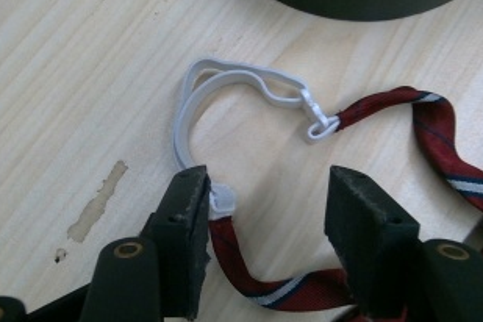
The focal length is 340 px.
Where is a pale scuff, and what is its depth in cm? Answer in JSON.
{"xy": [96, 202], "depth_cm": 14.5}
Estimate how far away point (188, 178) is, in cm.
9.6
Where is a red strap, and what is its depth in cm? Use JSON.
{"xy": [274, 288], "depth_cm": 13.2}
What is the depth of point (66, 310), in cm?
6.6
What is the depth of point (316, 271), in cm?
13.3
